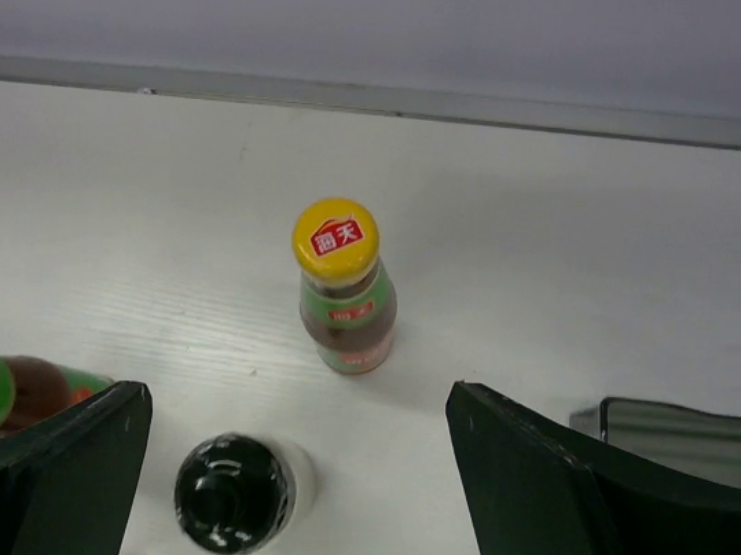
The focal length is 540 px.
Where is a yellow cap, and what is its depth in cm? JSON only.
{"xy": [336, 238], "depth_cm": 20.4}
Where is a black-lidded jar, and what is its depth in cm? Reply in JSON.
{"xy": [244, 488], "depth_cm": 24.8}
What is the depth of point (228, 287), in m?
0.405
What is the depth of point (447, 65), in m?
0.407
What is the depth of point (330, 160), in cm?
41.9
